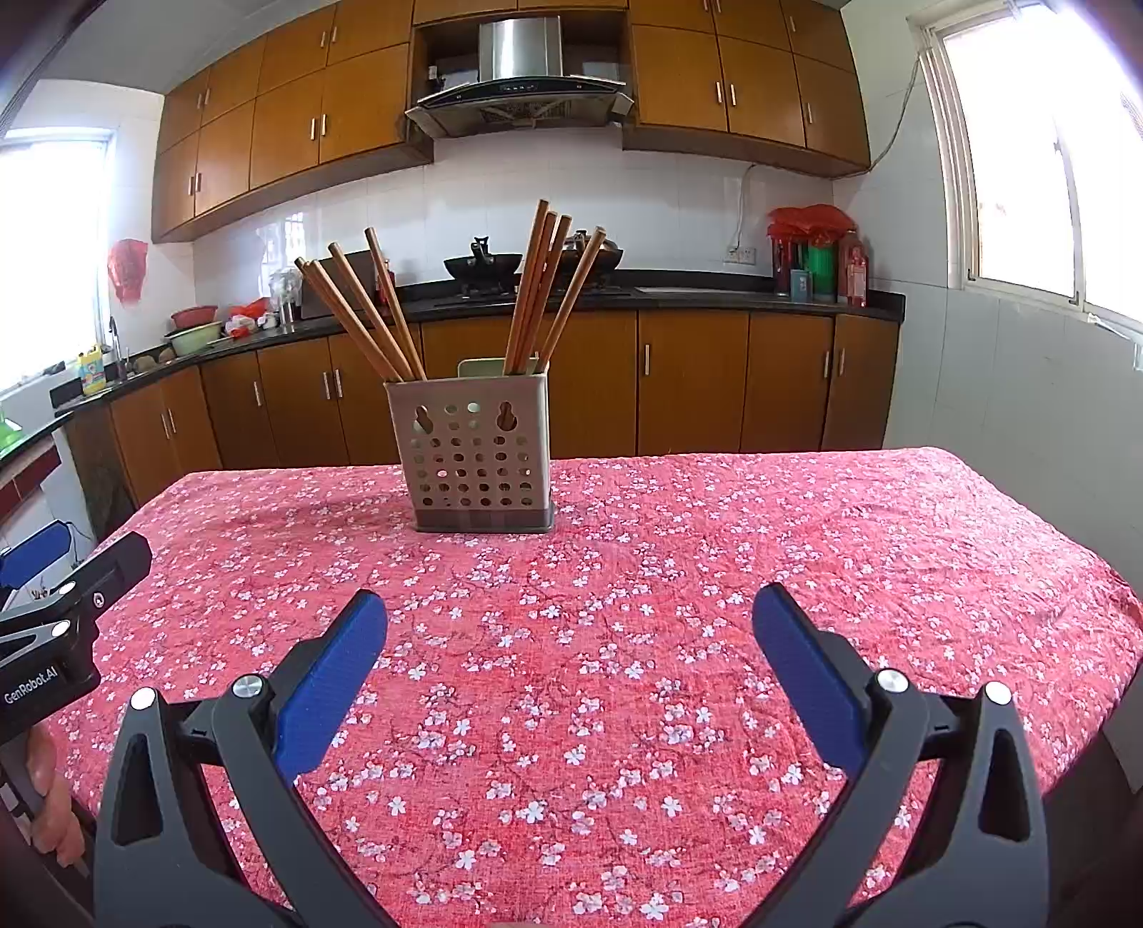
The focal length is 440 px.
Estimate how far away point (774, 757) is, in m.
0.167
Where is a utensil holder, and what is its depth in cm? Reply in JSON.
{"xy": [473, 446], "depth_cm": 34.3}
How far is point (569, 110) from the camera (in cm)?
136.2
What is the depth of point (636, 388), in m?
1.495
